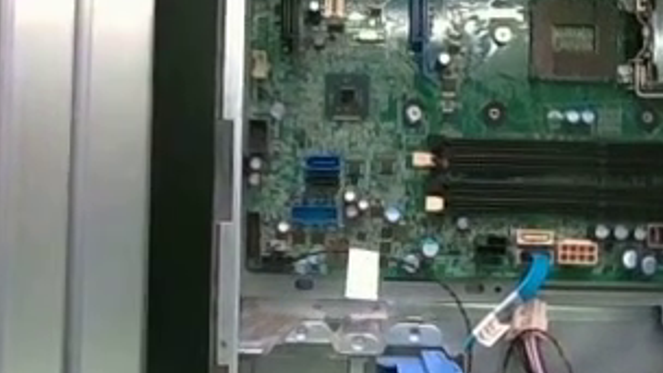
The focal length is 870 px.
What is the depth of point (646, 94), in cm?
41.3
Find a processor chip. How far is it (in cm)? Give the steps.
Position in the image: (574, 44)
Edges: (533, 38), (620, 38)
Span in the image = 620 - 533 = 87 px
True span ≈ 4.2 cm
Distance = focal length * true span / span in the image = 870 * 4.2 / 87 = 42.0 cm
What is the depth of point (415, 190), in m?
0.415
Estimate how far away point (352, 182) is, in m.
0.414
